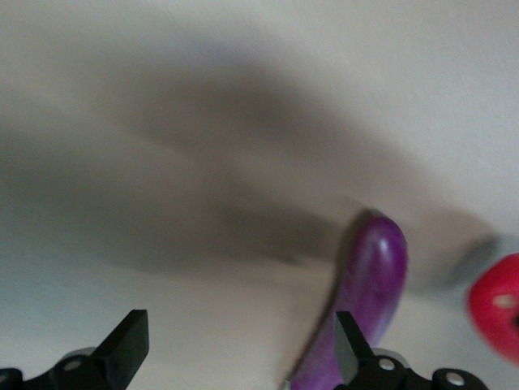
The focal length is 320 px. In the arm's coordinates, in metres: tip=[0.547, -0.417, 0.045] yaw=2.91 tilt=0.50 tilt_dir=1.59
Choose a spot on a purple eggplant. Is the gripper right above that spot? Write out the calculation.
Purple eggplant: at (371, 264)
Spot straight below the gripper: (235, 253)
Error right in the picture ≈ 0.080 m
Error up in the picture ≈ 0.005 m, ignoring height (the point only appears below the landing spot because of the viewpoint)
Picture right, in the arm's axes = (cos(yaw), sin(yaw)) = (cos(2.91), sin(2.91)) = (-0.973, 0.230)
Picture up, in the arm's axes = (-sin(yaw), cos(yaw)) = (-0.230, -0.973)
Move = error right × picture right + error up × picture up = 0.080 × (-0.973, 0.230) + 0.005 × (-0.230, -0.973) = (-0.079, 0.014) m
Goal = tip + move = (0.547, -0.417) + (-0.079, 0.014) = (0.468, -0.403) m
Length of the move = √((-0.079)² + 0.014²) = 0.080 m
Lined up (within 0.02 m)? 0.080 ≥ 0.02, so no
